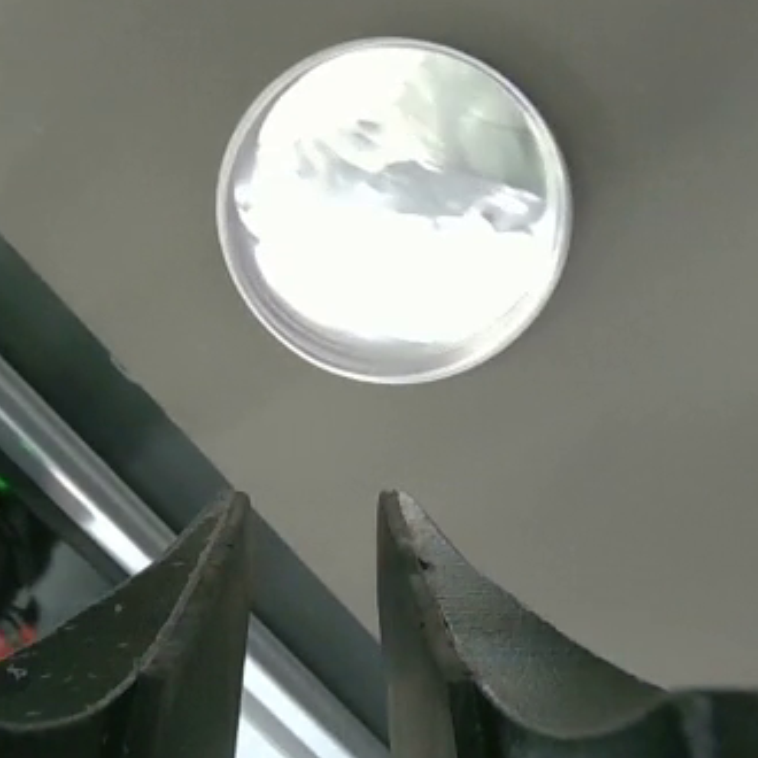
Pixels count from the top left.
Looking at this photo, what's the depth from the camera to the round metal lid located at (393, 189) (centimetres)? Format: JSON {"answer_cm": 22.9}
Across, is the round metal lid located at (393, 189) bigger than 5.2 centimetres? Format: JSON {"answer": true}
